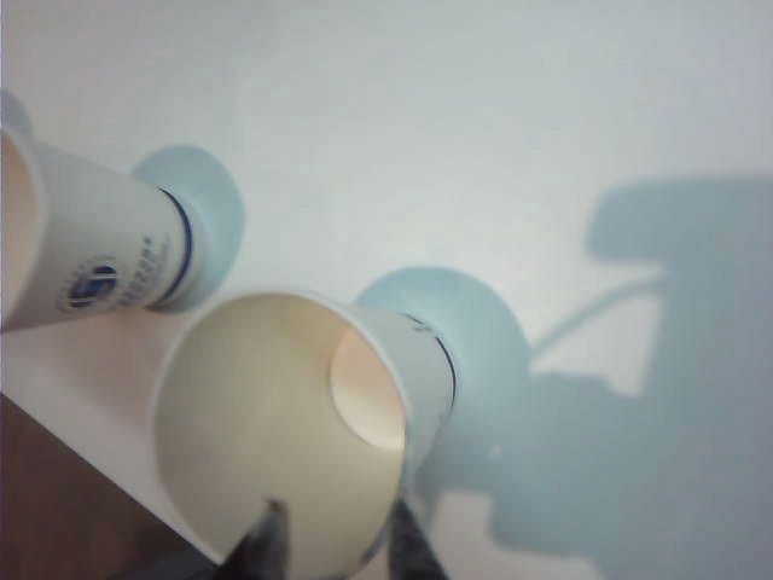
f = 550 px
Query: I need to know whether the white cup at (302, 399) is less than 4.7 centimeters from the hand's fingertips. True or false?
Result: False
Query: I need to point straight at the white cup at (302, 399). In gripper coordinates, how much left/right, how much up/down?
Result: 2.6 centimeters to the left / 5.9 centimeters down
